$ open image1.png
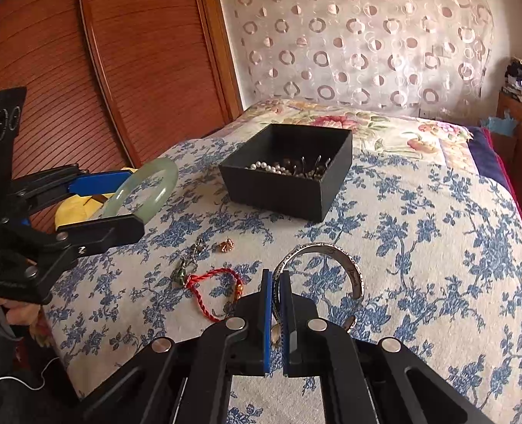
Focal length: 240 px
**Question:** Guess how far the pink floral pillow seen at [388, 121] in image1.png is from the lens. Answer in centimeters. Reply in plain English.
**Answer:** The depth is 106.0cm.

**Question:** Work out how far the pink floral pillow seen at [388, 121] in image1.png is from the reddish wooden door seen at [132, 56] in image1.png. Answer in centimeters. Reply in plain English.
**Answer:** The distance is about 129.1cm.

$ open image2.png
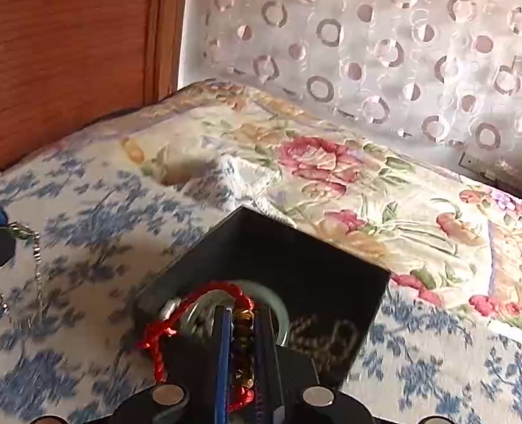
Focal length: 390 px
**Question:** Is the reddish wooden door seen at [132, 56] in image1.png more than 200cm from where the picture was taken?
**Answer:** nope

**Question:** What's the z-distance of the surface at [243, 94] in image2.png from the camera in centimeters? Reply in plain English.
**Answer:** About 139.2cm from the camera.

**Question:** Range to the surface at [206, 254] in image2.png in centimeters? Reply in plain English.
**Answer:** About 27.5cm.

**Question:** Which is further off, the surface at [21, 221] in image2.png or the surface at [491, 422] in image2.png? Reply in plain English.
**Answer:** The surface at [21, 221] in image2.png, I'd say.

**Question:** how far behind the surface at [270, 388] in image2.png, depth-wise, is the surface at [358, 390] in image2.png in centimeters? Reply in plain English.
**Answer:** That's about 16.2cm.

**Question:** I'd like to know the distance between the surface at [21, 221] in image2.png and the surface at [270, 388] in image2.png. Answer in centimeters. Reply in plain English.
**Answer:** That's roughly 34.5cm.

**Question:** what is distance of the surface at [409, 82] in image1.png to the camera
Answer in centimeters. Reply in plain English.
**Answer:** The depth is 143.4cm.

